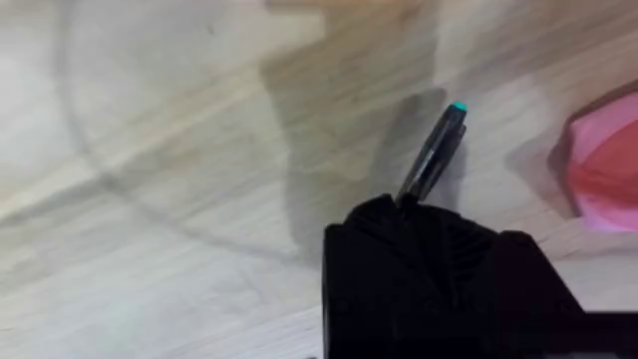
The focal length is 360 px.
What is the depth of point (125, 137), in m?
0.208
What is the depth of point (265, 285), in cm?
25.9
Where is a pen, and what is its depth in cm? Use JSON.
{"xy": [433, 159], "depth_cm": 18.4}
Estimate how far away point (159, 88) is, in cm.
19.7
